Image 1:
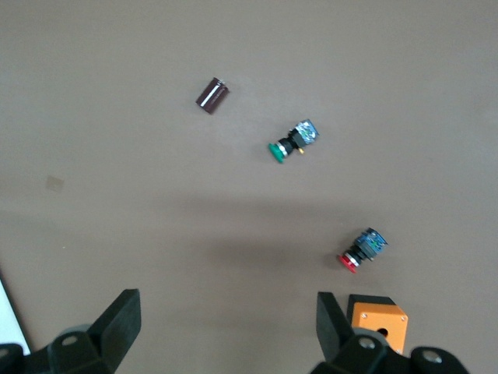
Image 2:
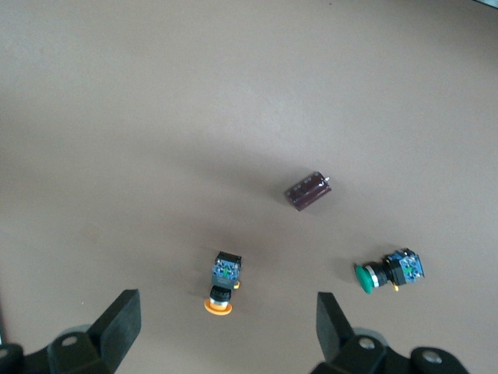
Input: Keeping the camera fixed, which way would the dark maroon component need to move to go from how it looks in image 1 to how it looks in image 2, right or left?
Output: Right.
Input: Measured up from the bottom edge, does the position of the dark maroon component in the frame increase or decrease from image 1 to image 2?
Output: Decrease.
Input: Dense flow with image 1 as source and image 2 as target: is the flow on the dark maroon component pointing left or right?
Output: Right.
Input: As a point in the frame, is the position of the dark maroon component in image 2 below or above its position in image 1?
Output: Below.
